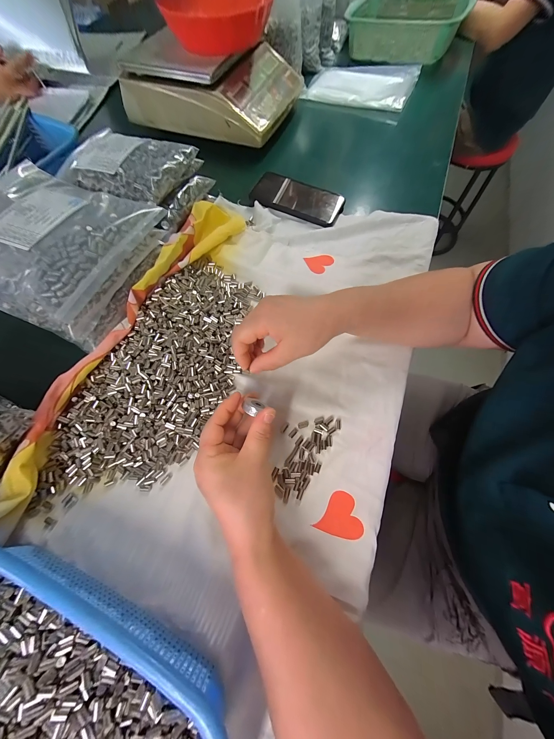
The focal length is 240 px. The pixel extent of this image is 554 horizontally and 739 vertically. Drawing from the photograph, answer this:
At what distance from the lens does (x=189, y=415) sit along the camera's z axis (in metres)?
0.287

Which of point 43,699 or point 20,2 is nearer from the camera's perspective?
point 43,699

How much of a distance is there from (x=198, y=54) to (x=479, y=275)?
2.166ft

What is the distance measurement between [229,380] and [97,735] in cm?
28.6

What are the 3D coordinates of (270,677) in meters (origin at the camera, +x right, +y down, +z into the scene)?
(-0.005, 0.210, 0.165)

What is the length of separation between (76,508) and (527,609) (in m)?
0.387

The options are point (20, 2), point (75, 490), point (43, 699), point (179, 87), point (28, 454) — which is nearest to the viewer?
point (43, 699)

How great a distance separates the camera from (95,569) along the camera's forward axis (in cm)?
23.1

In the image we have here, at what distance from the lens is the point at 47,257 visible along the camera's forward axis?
25.4cm

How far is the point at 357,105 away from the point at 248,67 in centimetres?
26.1

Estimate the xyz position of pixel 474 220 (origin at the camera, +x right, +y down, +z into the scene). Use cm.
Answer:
(99.8, -75.5, 121.7)

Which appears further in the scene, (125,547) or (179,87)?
(179,87)

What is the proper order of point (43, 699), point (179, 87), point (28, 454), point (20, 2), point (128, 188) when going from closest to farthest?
point (43, 699) < point (28, 454) < point (128, 188) < point (179, 87) < point (20, 2)

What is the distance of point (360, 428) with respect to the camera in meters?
0.277

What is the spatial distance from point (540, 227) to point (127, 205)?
183.2 cm

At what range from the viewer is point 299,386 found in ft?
0.996

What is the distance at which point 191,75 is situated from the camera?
436mm

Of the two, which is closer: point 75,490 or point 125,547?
point 125,547

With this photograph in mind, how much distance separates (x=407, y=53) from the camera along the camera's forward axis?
619 millimetres

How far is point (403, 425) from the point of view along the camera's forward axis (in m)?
0.450

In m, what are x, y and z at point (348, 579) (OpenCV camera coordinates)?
(0.067, 0.196, 0.226)

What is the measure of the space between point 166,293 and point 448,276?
0.367m

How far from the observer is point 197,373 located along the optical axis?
0.296 metres
